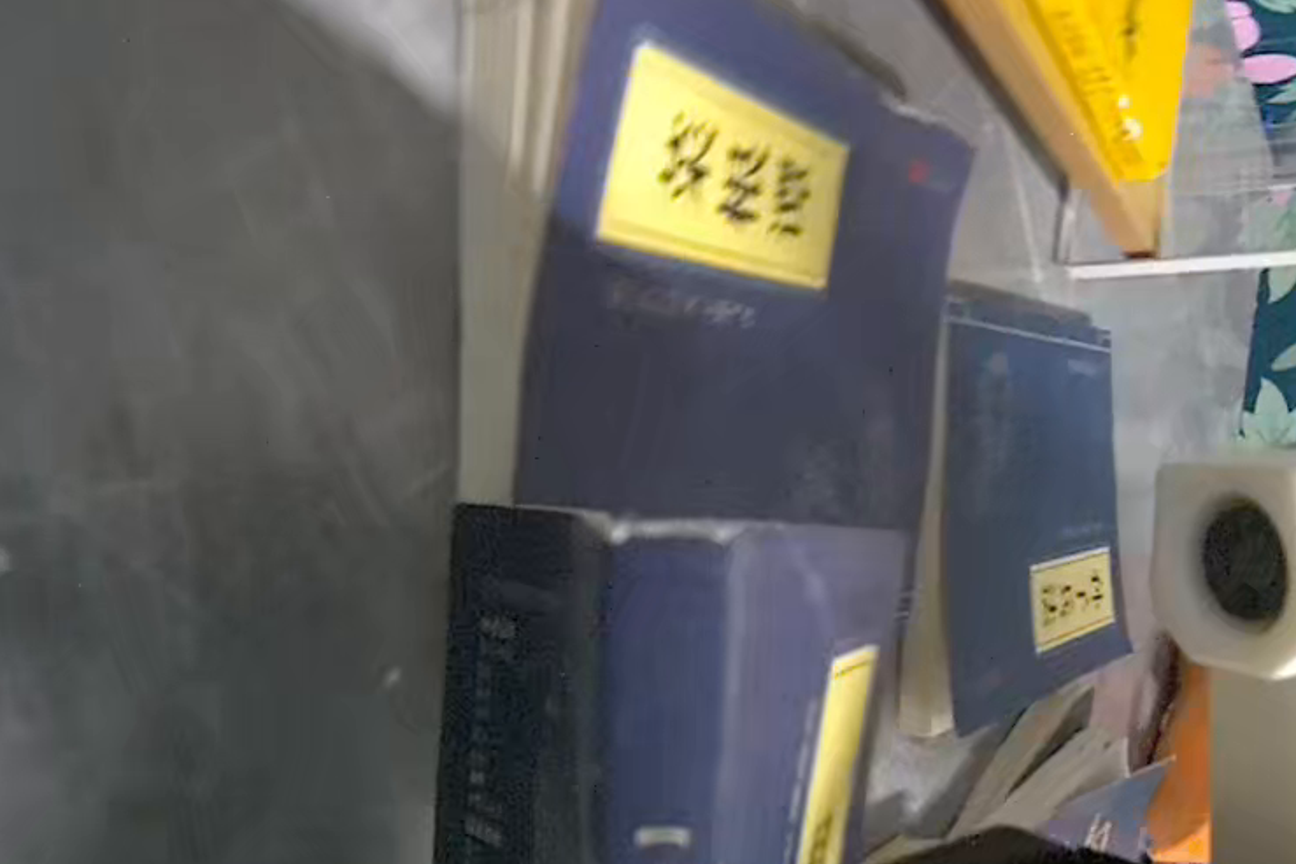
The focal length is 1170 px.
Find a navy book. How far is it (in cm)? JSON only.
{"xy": [1012, 563], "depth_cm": 40.8}
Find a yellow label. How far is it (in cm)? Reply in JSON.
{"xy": [719, 191], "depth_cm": 23.1}
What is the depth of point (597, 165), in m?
0.196
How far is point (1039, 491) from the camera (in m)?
0.431
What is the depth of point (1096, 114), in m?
0.357
